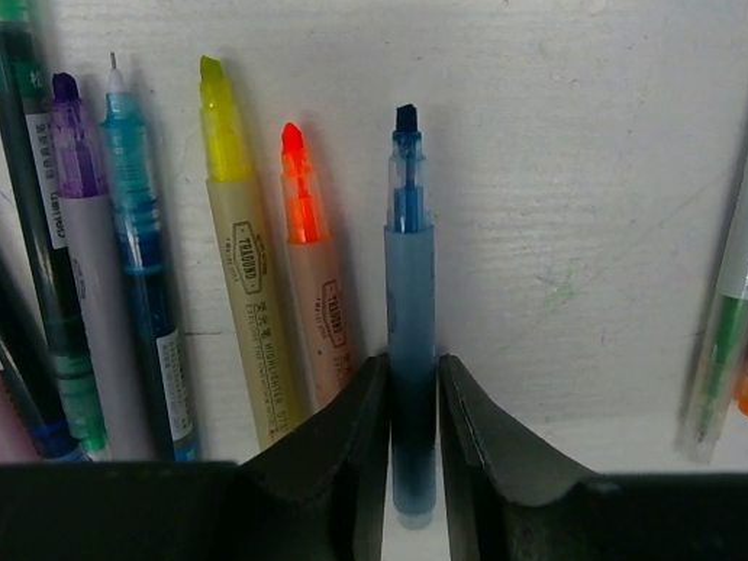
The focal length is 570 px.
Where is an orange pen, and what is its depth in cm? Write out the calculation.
Position in the image: (313, 260)
Edge pixels: (291, 267), (337, 260)
Apparent size = √((337 - 291)² + (267 - 260)²) = 47 px
Real size ≈ 1.1 cm
Distance = focal length × real size / apparent size = 570 × 1.1 / 47 = 13.3 cm
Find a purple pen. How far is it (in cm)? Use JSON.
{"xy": [89, 229], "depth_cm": 12.5}
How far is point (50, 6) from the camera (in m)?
0.117
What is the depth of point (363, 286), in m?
0.142
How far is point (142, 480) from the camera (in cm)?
3.4
